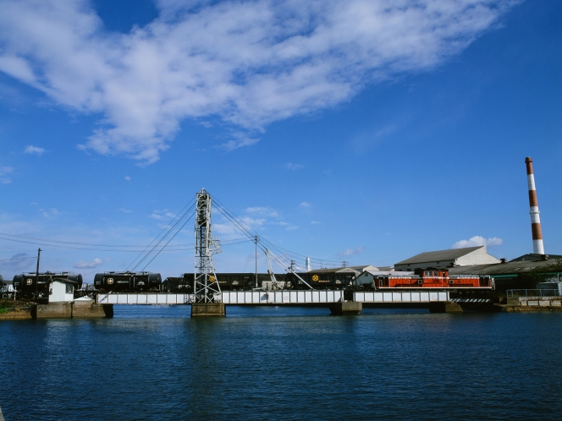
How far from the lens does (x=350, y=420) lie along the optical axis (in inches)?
730

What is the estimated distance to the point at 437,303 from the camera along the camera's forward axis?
7873 cm

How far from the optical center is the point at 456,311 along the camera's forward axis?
253 feet

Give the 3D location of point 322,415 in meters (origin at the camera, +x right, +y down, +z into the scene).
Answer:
(1.75, 8.74, 19.15)

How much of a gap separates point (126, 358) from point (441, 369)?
22038 mm

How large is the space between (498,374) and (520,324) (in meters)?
31.7

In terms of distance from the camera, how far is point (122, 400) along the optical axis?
2150 cm

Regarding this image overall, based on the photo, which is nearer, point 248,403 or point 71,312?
point 248,403

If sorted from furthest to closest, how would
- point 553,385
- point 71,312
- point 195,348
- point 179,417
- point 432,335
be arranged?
1. point 71,312
2. point 432,335
3. point 195,348
4. point 553,385
5. point 179,417

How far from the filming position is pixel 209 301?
71.7 m

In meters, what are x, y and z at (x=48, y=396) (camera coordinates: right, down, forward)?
(-11.48, 9.24, 22.22)

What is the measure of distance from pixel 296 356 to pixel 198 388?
1135cm

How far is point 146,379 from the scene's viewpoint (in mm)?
26042

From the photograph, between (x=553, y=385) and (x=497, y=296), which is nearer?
(x=553, y=385)

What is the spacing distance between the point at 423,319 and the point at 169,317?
136 ft

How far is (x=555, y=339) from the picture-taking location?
1585 inches

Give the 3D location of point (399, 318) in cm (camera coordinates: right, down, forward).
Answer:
(1813, 1661, 6915)

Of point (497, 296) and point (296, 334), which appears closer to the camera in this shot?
point (296, 334)

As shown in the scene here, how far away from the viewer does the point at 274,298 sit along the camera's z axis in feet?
237

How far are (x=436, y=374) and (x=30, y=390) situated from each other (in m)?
22.6

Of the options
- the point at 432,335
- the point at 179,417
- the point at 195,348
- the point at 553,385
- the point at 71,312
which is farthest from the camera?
the point at 71,312

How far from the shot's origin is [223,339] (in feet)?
144

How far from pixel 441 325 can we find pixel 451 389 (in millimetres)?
35146
